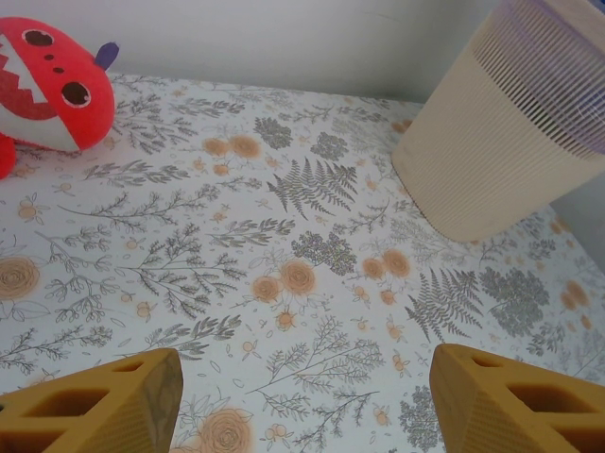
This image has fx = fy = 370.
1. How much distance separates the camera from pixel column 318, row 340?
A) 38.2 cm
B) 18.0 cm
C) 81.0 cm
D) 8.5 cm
A)
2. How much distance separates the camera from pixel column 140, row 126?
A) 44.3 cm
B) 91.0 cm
A)
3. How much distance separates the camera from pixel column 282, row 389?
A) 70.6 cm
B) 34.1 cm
B)
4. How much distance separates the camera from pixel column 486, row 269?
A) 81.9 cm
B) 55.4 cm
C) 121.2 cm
B)
